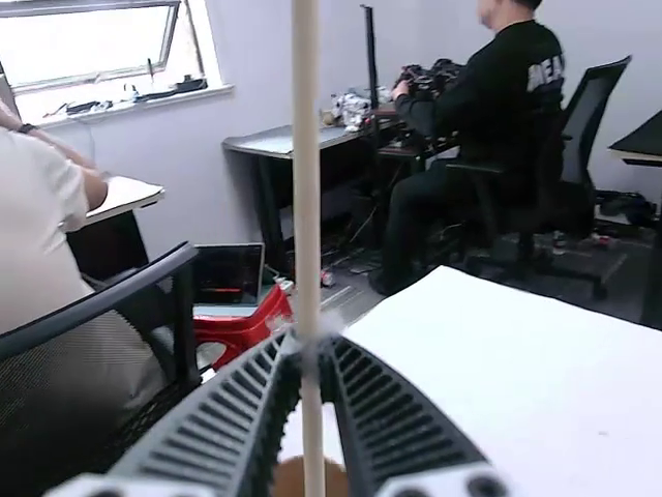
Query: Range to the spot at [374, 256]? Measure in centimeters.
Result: 259.3 centimeters
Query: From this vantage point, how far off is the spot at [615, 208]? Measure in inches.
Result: 95.1 inches
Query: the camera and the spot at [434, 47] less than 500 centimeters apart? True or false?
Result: True
